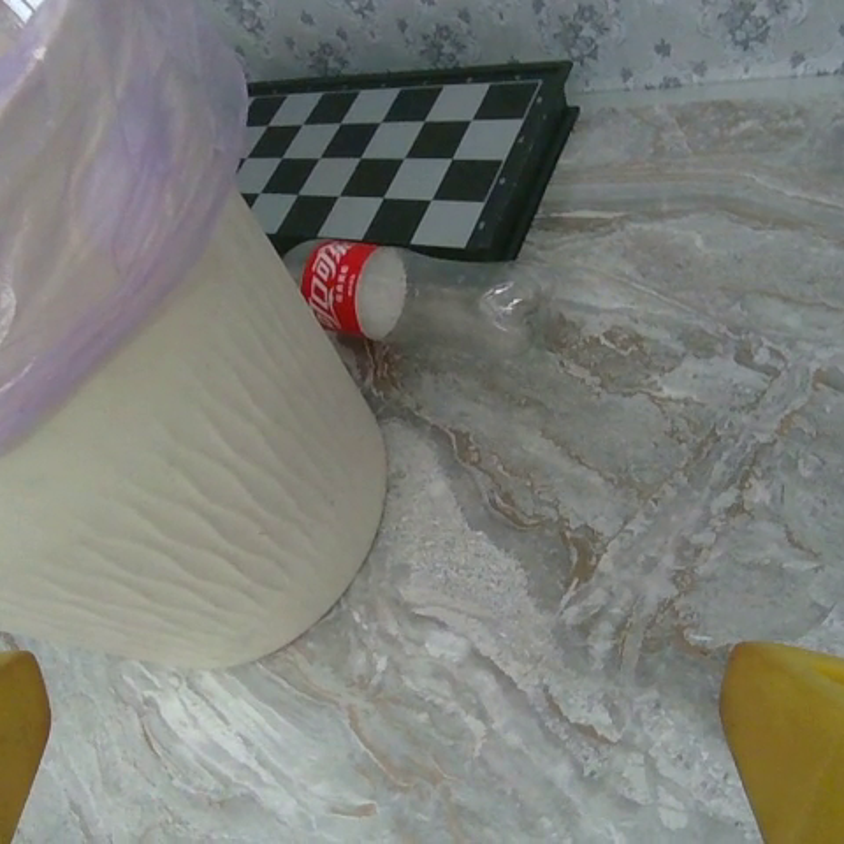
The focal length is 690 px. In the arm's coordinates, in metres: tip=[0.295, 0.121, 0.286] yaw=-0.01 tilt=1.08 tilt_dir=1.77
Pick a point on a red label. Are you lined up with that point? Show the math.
Red label: at (331, 276)
Going straight down, the gripper lands at: (603, 820)
Gap right in the picture ≈ -0.107 m
Gap up in the picture ≈ 0.309 m
Picture right, in the arm's axes = (cos(yaw), sin(yaw)) = (cos(-0.01), sin(-0.01)) = (1.000, -0.010)
Picture up, in the arm's axes = (-sin(yaw), cos(yaw)) = (0.010, 1.000)
Move = gap right × picture right + gap up × picture up = -0.107 × (1.000, -0.010) + 0.309 × (0.010, 1.000) = (-0.104, 0.310) m
Target = tip + move = (0.295, 0.121) + (-0.104, 0.310) = (0.191, 0.431) m
Length of the move = √((-0.104)² + 0.310²) = 0.327 m
Lined up (within 0.02 m)? 0.327 ≥ 0.02, so no
